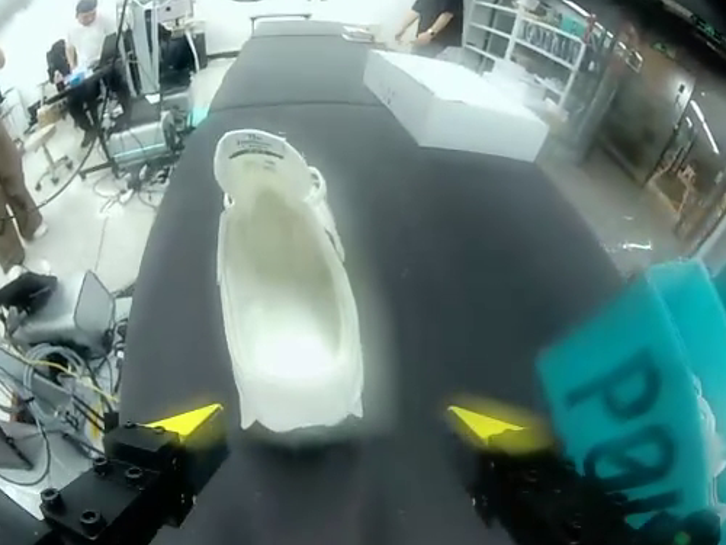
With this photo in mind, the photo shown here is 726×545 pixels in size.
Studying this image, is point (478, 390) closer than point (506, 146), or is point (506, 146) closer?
point (478, 390)

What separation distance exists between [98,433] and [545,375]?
1.115m

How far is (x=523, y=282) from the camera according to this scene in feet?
1.114

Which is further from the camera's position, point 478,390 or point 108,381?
point 108,381

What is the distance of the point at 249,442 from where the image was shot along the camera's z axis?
0.637 ft

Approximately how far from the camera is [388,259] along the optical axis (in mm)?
325

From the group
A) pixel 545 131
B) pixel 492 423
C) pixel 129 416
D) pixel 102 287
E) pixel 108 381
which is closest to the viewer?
pixel 492 423

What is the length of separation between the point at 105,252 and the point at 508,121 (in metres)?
1.691

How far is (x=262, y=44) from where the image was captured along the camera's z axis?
105.0cm

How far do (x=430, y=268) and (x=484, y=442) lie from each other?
0.261m

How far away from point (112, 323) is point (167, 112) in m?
1.370

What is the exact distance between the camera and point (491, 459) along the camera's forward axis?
0.226ft

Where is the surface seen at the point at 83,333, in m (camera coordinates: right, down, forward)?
(-0.872, 0.168, 0.649)

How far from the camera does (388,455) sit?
20.6 centimetres

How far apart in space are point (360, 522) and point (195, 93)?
119.20 inches

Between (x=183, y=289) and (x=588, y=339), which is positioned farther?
(x=183, y=289)

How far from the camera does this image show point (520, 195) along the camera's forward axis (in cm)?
46.7

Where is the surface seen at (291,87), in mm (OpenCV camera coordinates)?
(-162, -450, 631)

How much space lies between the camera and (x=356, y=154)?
0.449 m

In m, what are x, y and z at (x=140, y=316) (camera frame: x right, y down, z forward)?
(-0.214, 0.038, 0.237)

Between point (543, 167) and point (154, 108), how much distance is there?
203.3 centimetres

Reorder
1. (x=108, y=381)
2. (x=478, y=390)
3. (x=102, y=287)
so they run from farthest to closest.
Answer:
(x=102, y=287)
(x=108, y=381)
(x=478, y=390)

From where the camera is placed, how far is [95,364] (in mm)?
705
